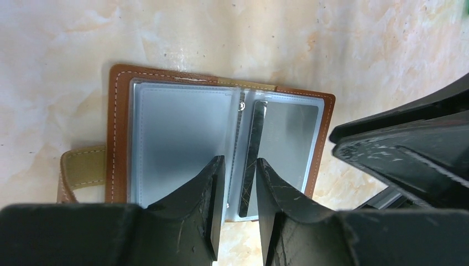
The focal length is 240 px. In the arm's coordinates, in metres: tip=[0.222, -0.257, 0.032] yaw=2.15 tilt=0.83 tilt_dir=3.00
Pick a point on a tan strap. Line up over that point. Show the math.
Tan strap: pixel (82, 160)
Where the gripper would land: (230, 159)
Error right in the picture ≈ -0.080 m
Error up in the picture ≈ 0.015 m
Picture right, in the arm's axes = (cos(yaw), sin(yaw)) = (cos(2.15), sin(2.15)) = (-0.547, 0.837)
Picture up, in the arm's axes = (-sin(yaw), cos(yaw)) = (-0.837, -0.547)
Move = error right · picture right + error up · picture up = -0.080 · (-0.547, 0.837) + 0.015 · (-0.837, -0.547) = (0.031, -0.075) m
Goal = tip + move = (0.222, -0.257) + (0.031, -0.075) = (0.253, -0.332) m
Distance to move = √(0.031² + (-0.075)²) = 0.081 m
Lined up before the move (within 0.02 m)? 0.081 ≥ 0.02, so no
